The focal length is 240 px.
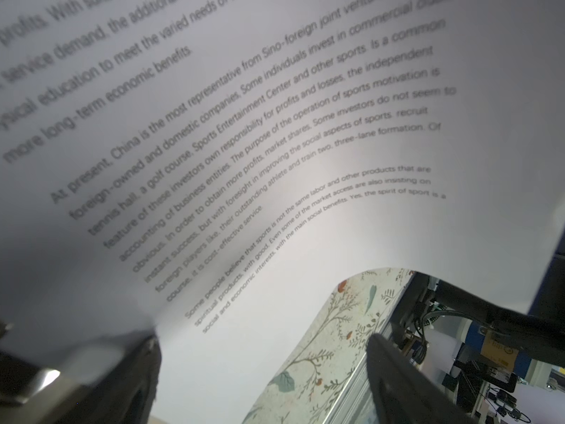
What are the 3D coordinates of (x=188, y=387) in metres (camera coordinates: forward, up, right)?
(0.105, -0.075, -0.043)

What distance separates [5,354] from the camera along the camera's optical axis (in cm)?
5.9

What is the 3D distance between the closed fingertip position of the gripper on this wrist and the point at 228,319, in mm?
26

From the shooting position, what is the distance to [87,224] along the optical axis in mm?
66

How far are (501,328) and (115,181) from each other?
14.09 inches

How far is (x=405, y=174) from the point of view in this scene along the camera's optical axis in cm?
11.6

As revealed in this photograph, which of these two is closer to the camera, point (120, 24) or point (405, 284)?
point (120, 24)

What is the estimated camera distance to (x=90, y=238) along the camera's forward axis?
0.07m

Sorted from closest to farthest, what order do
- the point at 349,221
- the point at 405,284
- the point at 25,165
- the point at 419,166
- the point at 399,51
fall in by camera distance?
the point at 25,165 < the point at 399,51 < the point at 419,166 < the point at 349,221 < the point at 405,284

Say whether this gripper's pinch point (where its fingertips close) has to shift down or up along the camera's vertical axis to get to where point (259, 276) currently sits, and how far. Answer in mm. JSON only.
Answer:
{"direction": "up", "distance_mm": 21}

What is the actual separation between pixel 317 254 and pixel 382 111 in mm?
81

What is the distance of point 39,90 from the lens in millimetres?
53

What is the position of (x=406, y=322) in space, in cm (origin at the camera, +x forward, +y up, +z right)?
(29.3, -12.1, 14.4)

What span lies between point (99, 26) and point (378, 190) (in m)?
0.13

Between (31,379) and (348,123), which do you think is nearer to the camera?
(31,379)

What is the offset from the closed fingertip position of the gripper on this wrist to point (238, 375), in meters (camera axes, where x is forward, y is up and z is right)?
(0.033, -0.031, -0.015)

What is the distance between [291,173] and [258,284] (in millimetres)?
55

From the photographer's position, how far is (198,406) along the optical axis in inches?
4.38

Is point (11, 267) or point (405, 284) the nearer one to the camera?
point (11, 267)

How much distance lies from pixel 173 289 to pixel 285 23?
3.99 inches

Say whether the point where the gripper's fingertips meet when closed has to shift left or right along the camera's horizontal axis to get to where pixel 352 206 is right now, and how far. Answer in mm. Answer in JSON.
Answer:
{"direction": "right", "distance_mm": 49}

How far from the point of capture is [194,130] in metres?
0.08

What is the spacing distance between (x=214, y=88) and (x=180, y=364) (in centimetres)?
10.5

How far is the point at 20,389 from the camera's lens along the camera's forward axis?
63 millimetres

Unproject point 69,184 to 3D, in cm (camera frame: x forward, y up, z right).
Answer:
(6.0, 0.7, -5.9)

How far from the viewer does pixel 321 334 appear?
18.3 cm

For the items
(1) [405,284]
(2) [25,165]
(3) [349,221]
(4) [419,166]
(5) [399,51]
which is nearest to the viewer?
(2) [25,165]
